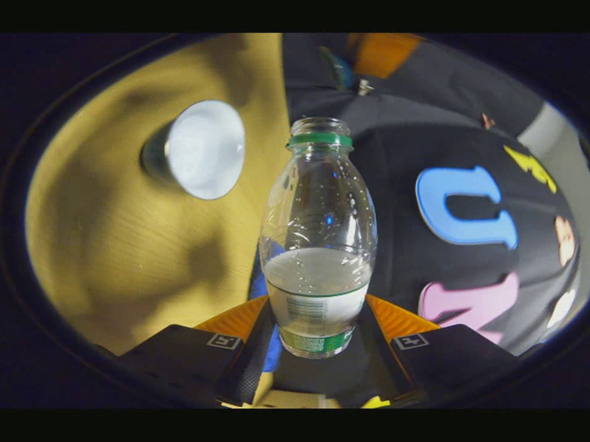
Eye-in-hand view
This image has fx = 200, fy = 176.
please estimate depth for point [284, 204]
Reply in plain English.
By my estimate, point [284, 204] is 9.6cm from the camera.
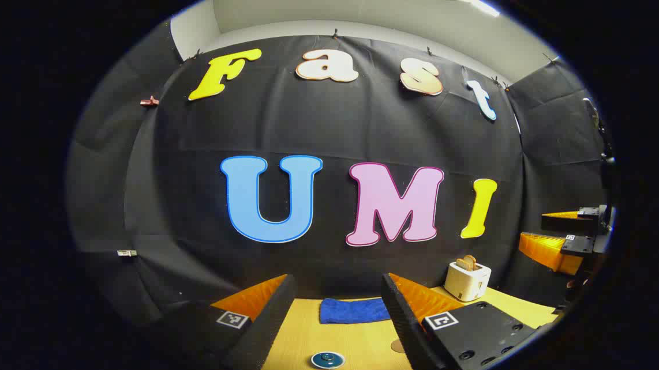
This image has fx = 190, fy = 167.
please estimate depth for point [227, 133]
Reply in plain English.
By my estimate, point [227, 133] is 54.2cm from the camera.
